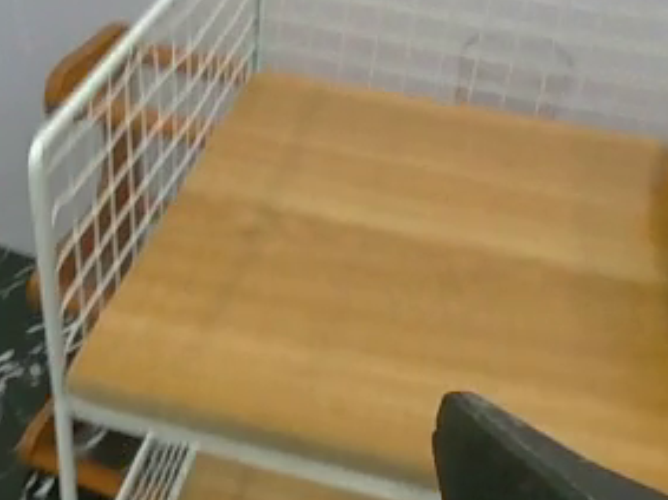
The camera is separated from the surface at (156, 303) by twenty-five centimetres.
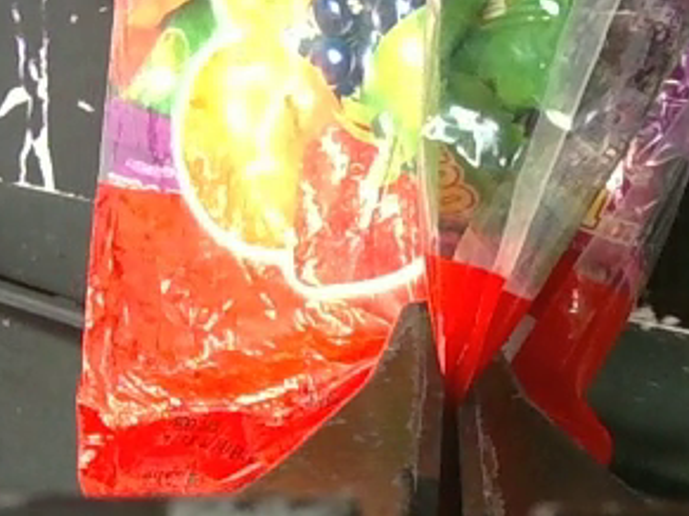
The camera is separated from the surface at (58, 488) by twenty-nine centimetres.
